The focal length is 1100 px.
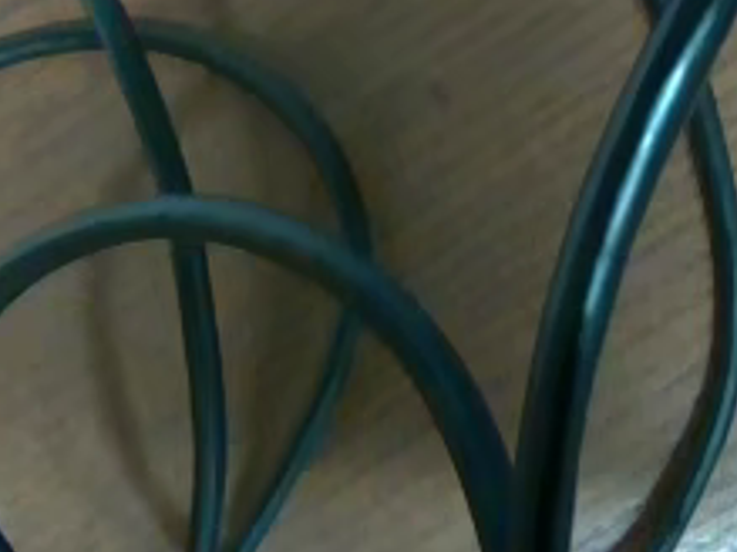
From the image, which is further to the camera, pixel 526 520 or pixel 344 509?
pixel 344 509

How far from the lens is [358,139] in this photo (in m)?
0.185

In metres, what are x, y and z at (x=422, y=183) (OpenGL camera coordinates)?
(0.009, 0.015, -0.182)

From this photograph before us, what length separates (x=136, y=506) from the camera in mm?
190

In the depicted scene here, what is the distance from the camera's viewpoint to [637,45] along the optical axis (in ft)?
0.572

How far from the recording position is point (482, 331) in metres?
0.178

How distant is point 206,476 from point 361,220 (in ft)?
0.159

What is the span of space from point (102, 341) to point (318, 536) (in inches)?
1.94

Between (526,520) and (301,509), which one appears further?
(301,509)

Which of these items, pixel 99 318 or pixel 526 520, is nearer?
pixel 526 520

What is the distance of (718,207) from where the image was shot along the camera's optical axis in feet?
0.550

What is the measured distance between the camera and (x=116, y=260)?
193 millimetres

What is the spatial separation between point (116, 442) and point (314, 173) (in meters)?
0.056

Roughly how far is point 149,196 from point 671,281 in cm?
8.9

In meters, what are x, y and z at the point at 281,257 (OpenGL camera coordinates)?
(-0.013, 0.003, -0.182)

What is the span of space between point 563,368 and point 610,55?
3.90 inches

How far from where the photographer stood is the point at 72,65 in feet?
0.649

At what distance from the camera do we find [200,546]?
0.182 m

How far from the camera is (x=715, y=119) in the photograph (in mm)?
168

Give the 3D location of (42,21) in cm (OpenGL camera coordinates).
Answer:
(-5.6, 4.4, -20.0)

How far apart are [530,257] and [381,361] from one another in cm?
3.0
